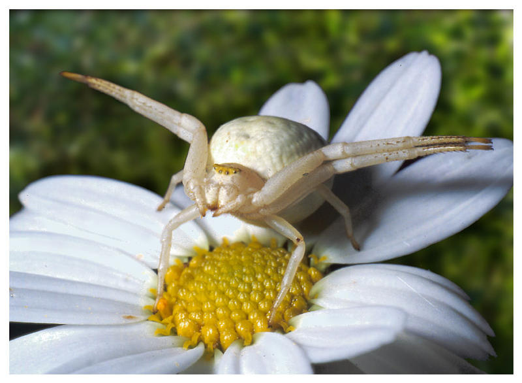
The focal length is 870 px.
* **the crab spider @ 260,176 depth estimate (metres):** 0.05
